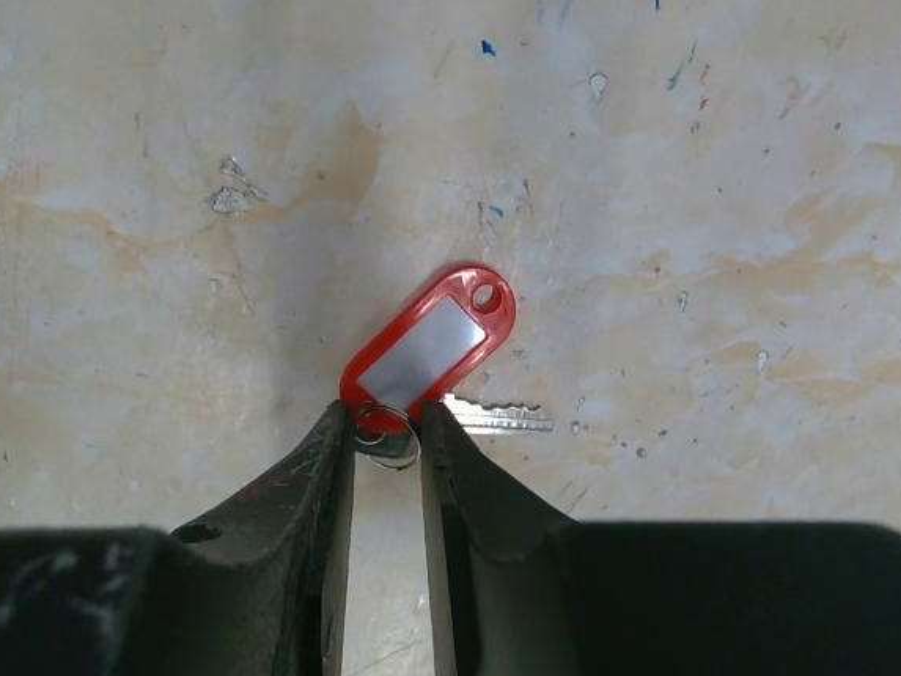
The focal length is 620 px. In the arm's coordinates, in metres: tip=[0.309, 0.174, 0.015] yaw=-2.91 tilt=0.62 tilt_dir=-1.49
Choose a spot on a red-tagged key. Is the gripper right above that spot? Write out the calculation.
Red-tagged key: pixel (459, 319)
Where the gripper would land: (393, 412)
Offset right in the picture ≈ 0.016 m
Offset up in the picture ≈ 0.023 m
Picture right, in the arm's axes = (cos(yaw), sin(yaw)) = (cos(-2.91), sin(-2.91)) = (-0.973, -0.230)
Picture up, in the arm's axes = (-sin(yaw), cos(yaw)) = (0.230, -0.973)
Move = offset right * picture right + offset up * picture up = 0.016 * (-0.973, -0.230) + 0.023 * (0.230, -0.973) = (-0.010, -0.026) m
Goal = tip + move = (0.309, 0.174) + (-0.010, -0.026) = (0.299, 0.148) m
Length of the move = sqrt((-0.010)^2 + (-0.026)^2) = 0.028 m
Lined up (within 0.02 m)? 0.028 >= 0.02, so no
